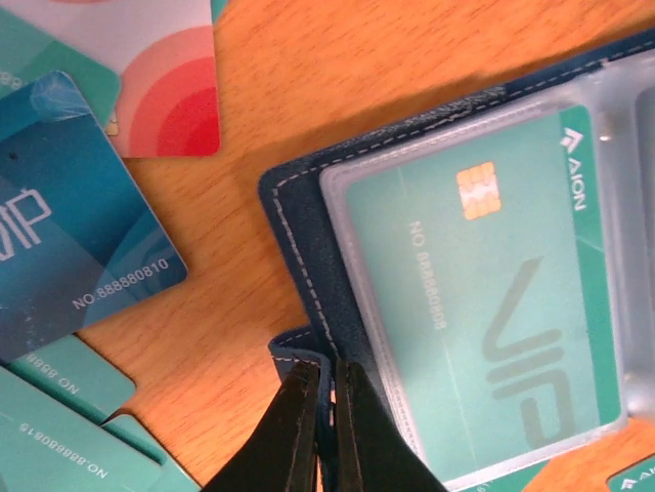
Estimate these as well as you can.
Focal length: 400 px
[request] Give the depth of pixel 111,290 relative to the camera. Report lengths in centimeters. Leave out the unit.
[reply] 10.0
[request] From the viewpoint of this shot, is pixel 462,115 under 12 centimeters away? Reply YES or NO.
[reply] YES.
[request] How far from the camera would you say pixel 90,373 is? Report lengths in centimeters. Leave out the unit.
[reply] 10.8
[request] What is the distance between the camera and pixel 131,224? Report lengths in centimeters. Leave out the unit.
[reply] 9.5
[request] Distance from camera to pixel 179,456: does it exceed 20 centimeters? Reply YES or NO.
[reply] NO.
